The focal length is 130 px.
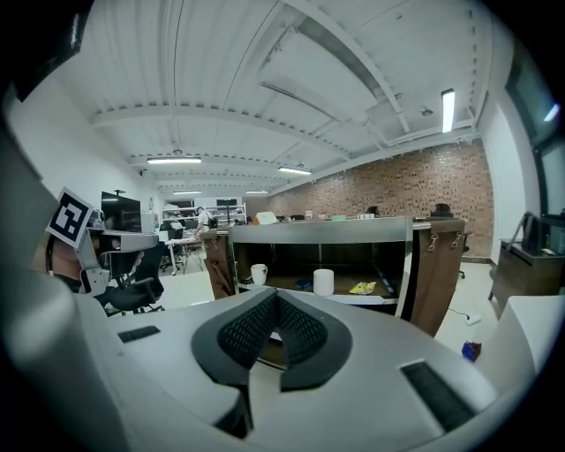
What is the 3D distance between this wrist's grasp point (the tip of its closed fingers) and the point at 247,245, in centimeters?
68.2

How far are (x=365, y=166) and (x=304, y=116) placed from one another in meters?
2.330

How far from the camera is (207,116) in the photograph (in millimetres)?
1529

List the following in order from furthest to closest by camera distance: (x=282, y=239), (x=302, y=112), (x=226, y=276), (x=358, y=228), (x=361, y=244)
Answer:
(x=302, y=112)
(x=361, y=244)
(x=226, y=276)
(x=282, y=239)
(x=358, y=228)

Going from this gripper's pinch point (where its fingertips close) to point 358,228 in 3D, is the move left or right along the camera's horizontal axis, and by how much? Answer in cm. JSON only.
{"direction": "right", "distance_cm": 27.0}

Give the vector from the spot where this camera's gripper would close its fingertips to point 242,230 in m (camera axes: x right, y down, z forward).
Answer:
(-0.166, -0.029, 0.491)

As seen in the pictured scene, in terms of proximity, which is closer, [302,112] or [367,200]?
[302,112]

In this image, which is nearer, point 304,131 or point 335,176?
point 304,131

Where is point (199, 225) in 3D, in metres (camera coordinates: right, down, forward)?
(-1.822, -0.003, 2.771)

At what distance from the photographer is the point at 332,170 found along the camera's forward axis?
12.925 ft

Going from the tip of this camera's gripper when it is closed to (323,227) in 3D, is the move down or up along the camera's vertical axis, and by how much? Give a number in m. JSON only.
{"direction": "up", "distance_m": 0.047}

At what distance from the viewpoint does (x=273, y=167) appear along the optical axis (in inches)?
162.02

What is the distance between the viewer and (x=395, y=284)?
0.406 m

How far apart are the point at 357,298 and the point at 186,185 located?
567.0cm

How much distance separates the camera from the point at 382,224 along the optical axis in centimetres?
37.3

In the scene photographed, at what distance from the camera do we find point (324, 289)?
491 mm

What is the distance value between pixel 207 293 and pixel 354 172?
4.576m

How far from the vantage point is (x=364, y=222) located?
39.8 cm

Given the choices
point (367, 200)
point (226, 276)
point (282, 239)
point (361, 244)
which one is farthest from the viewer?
point (367, 200)

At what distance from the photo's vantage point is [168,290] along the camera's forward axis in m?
1.756

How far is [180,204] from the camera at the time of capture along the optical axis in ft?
14.482

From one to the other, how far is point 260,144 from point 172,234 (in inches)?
127.05

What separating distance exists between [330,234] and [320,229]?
0.127ft

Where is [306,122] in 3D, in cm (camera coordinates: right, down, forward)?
(52.2, -201.3, 218.2)

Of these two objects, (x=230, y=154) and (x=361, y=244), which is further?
(x=230, y=154)

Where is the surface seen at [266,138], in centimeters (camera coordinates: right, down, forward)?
(-30.4, -193.8, 262.8)

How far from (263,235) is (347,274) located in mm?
508
